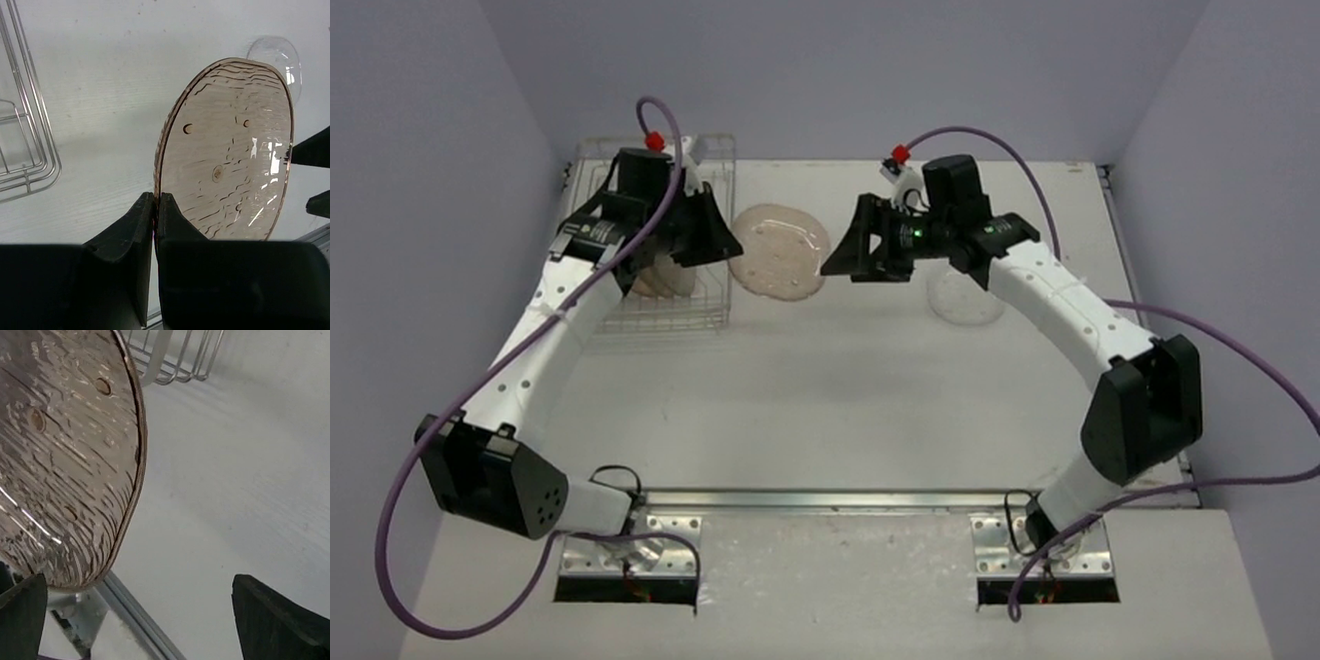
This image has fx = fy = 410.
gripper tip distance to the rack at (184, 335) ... 359 mm
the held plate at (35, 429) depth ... 189 mm
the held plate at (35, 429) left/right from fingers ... left: 48 mm
